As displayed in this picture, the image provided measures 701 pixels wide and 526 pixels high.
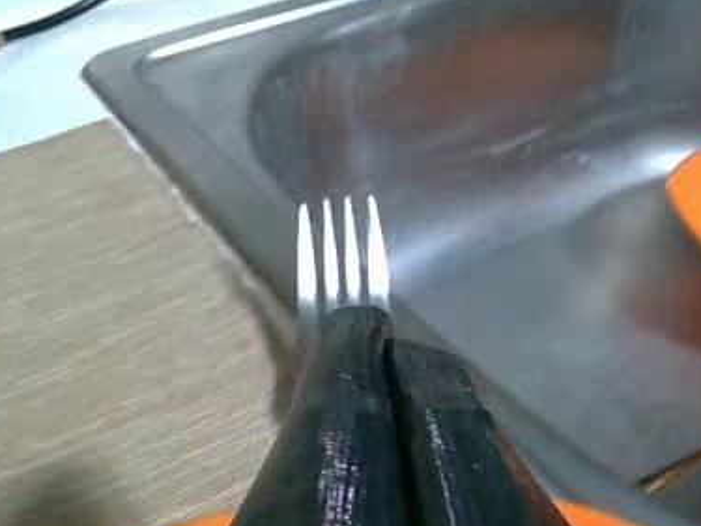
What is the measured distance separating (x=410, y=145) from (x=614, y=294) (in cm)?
15.9

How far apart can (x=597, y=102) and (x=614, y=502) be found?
1.430ft

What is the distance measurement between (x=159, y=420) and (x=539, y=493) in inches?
5.83

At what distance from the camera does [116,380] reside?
0.211 meters

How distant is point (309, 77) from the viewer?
0.396 m

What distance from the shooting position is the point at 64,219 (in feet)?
0.895

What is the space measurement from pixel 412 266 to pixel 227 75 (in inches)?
7.69

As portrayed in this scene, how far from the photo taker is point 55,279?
0.808 feet

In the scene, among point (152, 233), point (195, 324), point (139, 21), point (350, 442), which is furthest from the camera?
point (139, 21)

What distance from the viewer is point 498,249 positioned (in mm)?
522

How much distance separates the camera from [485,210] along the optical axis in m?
0.530

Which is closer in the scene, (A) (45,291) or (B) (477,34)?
(A) (45,291)

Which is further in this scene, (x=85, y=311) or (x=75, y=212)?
(x=75, y=212)

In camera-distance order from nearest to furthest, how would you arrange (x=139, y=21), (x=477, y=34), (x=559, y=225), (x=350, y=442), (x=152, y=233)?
(x=350, y=442) < (x=152, y=233) < (x=139, y=21) < (x=477, y=34) < (x=559, y=225)

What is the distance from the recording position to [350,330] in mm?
94

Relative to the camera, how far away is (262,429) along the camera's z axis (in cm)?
19.7

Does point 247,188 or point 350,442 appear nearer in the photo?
point 350,442

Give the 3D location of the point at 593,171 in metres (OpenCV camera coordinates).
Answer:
(0.174, -0.065, 0.563)

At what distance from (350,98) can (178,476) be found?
281 mm

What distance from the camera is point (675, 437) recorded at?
409 millimetres

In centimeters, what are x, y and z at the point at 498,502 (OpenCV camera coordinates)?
(1.3, 2.1, 6.6)

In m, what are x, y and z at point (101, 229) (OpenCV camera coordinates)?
(-0.088, -0.011, 0.267)
